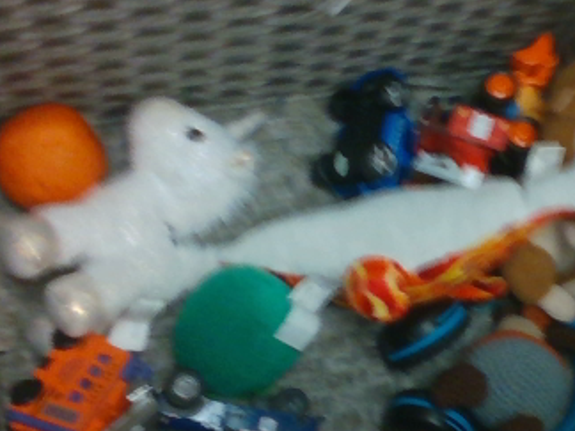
What's the green ball's width? Answer in centimeters. Just the number.
9.0
How far from the camera would you say the toy car at (x=87, y=401) is? Answer in centimeters. Just the number.
82.5
How far off is the green ball from whoever took this picture? Answer in centimeters. Just the number.
87.5
